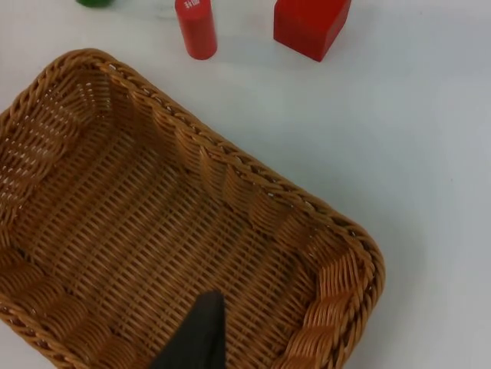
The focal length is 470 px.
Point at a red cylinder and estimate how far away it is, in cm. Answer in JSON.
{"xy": [196, 28], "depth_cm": 38.4}
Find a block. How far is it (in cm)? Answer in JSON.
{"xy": [310, 24], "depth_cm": 38.2}
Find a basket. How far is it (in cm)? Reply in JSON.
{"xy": [177, 230], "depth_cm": 37.4}
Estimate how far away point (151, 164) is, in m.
0.39
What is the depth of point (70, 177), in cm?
38.8
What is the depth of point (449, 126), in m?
0.40
